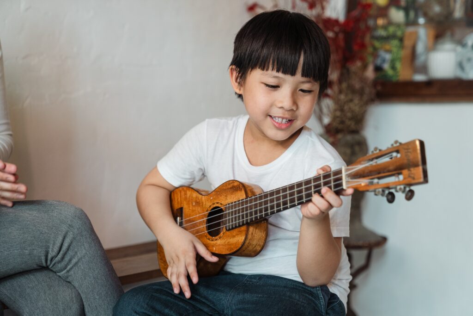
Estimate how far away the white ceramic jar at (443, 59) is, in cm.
180.6
